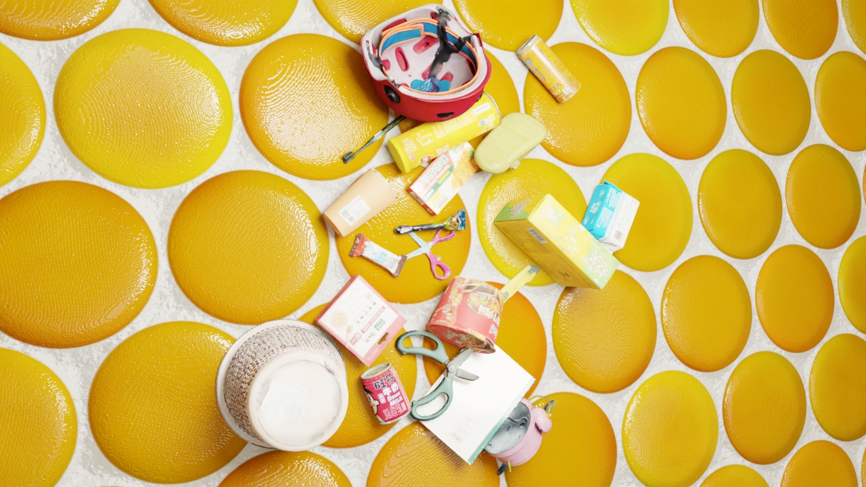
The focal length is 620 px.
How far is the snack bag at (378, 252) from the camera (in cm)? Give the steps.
Endpoints: (353, 243), (402, 267)
Physical size ≈ 10.3 cm
Size in pixels = √((402 − 353)² + (267 − 243)²) = 55 px
Depth = focal length × physical size ÷ size in pixels = 620 × 10.3 ÷ 55 = 116.1 cm
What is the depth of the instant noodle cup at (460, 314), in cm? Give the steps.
Endpoints: (426, 324), (495, 350)
Physical size ≈ 13.8 cm
Size in pixels = √((495 − 426)² + (350 − 324)²) = 74 px
Depth = focal length × physical size ÷ size in pixels = 620 × 13.8 ÷ 74 = 115.6 cm
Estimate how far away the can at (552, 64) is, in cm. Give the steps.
Endpoints: (524, 42), (573, 96)
Physical size ≈ 15.2 cm
Size in pixels = √((573 − 524)² + (96 − 42)²) = 73 px
Depth = focal length × physical size ÷ size in pixels = 620 × 15.2 ÷ 73 = 129.1 cm
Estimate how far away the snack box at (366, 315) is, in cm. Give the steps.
Endpoints: (336, 295), (390, 342)
Physical size ≈ 13.1 cm
Size in pixels = √((390 − 336)² + (342 − 295)²) = 72 px
Depth = focal length × physical size ÷ size in pixels = 620 × 13.1 ÷ 72 = 112.8 cm
